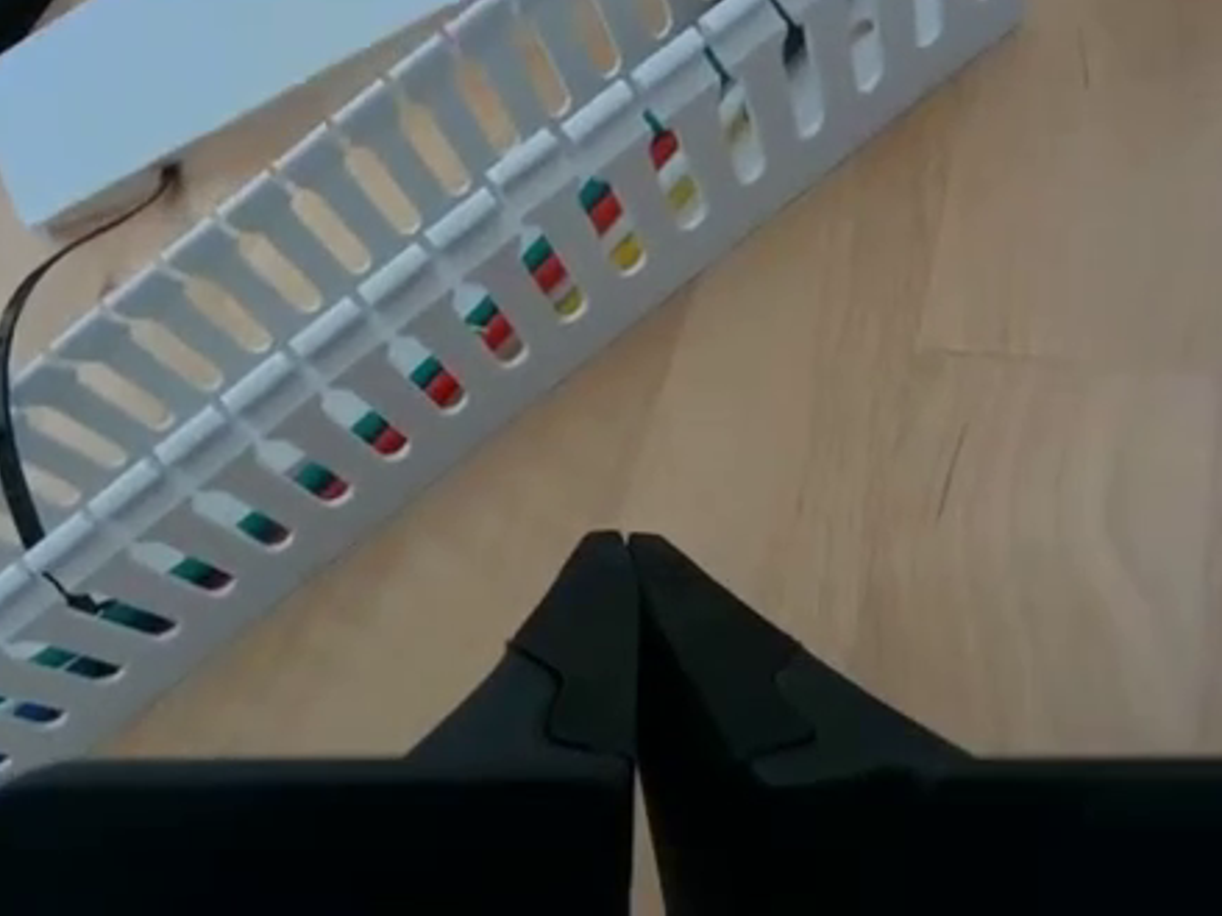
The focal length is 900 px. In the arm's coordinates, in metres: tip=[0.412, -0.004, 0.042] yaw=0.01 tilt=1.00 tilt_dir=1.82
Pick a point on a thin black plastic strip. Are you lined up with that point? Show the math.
Thin black plastic strip: at (4, 430)
Where the gripper would land if lowered vertically: (713, 686)
Offset right in the picture ≈ -0.124 m
Offset up in the picture ≈ 0.051 m
Picture right, in the arm's axes = (cos(yaw), sin(yaw)) = (cos(0.01), sin(0.01)) = (1.000, 0.010)
Picture up, in the arm's axes = (-sin(yaw), cos(yaw)) = (-0.010, 1.000)
Move = offset right × picture right + offset up × picture up = -0.124 × (1.000, 0.010) + 0.051 × (-0.010, 1.000) = (-0.125, 0.050) m
Target = tip + move = (0.412, -0.004) + (-0.125, 0.050) = (0.287, 0.046) m
Length of the move = √((-0.125)² + 0.050²) = 0.135 m
Lined up (within 0.02 m)? 0.135 ≥ 0.02, so no
